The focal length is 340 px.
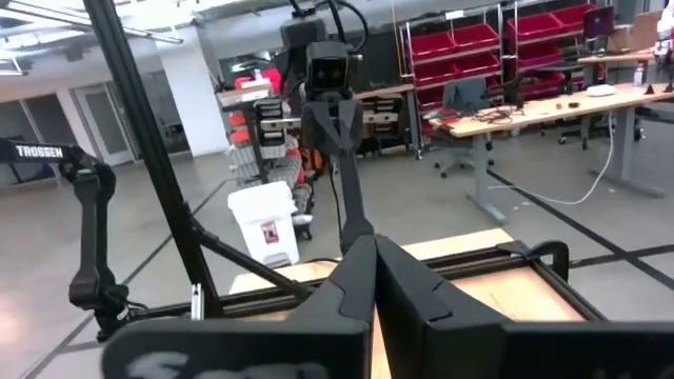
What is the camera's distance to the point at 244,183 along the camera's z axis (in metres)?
2.882

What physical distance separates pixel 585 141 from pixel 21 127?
7.348m

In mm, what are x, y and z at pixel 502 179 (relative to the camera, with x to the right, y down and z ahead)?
(1679, -122, 3455)

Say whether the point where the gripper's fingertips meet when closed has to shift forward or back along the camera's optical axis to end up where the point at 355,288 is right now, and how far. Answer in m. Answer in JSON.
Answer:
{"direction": "back", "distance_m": 0.039}

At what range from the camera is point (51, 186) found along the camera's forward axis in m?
5.232

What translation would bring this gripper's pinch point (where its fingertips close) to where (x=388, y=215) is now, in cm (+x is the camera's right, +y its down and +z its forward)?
(45.3, 20.4, 306.8)

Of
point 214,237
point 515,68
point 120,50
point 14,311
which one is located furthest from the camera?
point 515,68

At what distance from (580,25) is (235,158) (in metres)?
4.558

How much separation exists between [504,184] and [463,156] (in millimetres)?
801

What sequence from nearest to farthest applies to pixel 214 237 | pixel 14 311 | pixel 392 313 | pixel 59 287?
pixel 392 313 < pixel 214 237 < pixel 14 311 < pixel 59 287

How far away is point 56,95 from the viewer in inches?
186.13

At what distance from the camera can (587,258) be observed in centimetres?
206.3

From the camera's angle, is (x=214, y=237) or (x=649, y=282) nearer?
(x=214, y=237)

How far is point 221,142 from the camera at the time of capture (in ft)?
18.053

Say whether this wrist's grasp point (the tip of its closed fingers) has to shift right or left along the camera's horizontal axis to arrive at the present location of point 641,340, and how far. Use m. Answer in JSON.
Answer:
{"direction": "right", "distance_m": 0.020}

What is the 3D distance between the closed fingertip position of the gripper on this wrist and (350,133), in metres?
0.301

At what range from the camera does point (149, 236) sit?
145.66 inches

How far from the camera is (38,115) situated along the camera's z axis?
186.56 inches

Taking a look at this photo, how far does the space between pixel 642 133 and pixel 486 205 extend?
2.480m

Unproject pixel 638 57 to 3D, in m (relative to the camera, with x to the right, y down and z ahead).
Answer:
(2.567, -1.147, 2.876)

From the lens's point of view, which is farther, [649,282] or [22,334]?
[22,334]

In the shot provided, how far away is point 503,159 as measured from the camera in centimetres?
400.9

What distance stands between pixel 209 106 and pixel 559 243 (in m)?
5.445

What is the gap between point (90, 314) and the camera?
2433 millimetres

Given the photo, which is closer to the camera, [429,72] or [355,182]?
[355,182]

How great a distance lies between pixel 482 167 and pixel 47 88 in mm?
5706

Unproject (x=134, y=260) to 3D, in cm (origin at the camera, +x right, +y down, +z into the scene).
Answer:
(-193.5, 65.5, 319.8)
